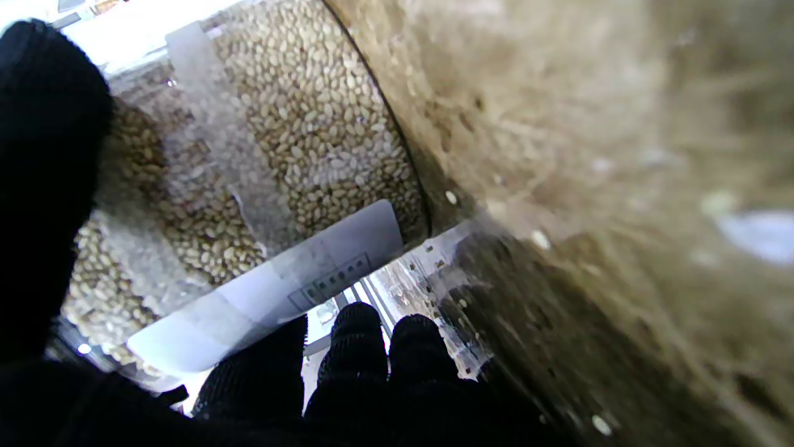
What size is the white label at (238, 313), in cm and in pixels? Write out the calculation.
True span ≈ 5.8 cm
Endpoints: (149, 363), (398, 226)
Apparent span = √((398 − 149)² + (363 − 226)²) = 284 px
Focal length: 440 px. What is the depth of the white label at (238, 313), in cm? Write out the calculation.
Distance from the camera = focal length × true span ÷ apparent span = 440 × 5.8 ÷ 284 = 9.0 cm
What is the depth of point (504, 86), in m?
0.049
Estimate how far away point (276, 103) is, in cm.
8.3
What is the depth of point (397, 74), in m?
0.075
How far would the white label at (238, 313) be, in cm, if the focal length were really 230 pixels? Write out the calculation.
Distance from the camera = focal length × true span ÷ apparent span = 230 × 5.8 ÷ 284 = 4.7 cm
